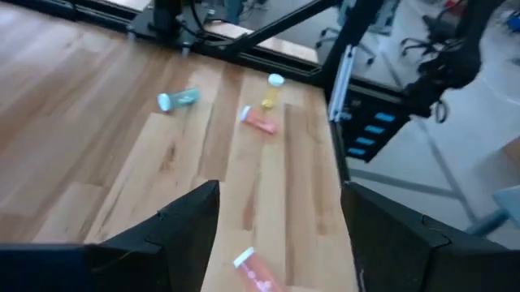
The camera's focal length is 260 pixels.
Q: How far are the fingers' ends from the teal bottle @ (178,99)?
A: 35.0 centimetres
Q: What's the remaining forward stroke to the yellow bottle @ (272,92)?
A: 37.2 centimetres
